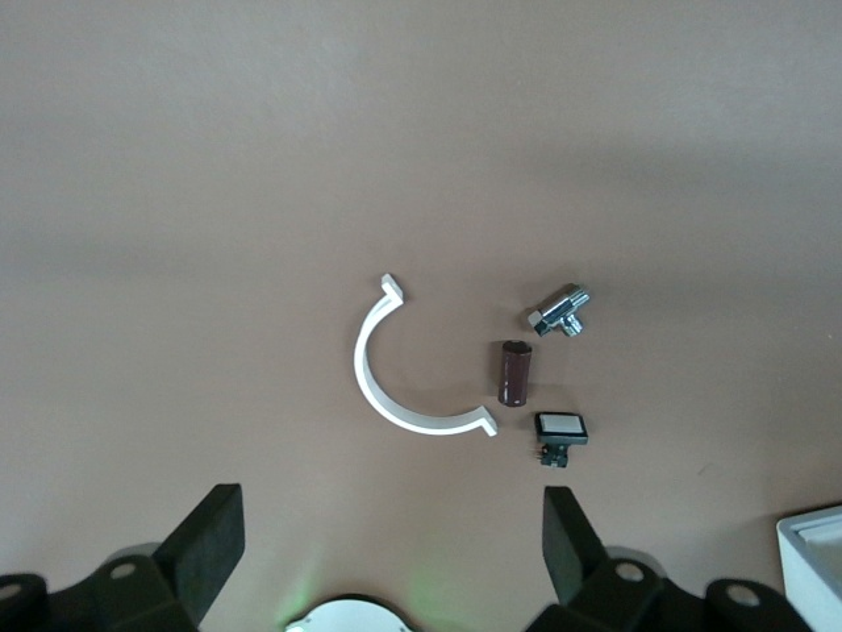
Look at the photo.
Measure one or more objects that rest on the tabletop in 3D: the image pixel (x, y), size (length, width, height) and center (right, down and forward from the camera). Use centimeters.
1. silver metal pipe fitting: [558, 312]; [5.0, 4.6, 1.9]; [12.9, -0.8, 48.5] cm
2. white curved plastic part: [392, 299]; [19.2, 9.7, 2.0]; [-1.4, 6.0, 52.0] cm
3. dark brown cylinder: [516, 358]; [6.3, 2.7, 2.7]; [9.2, 5.5, 50.8] cm

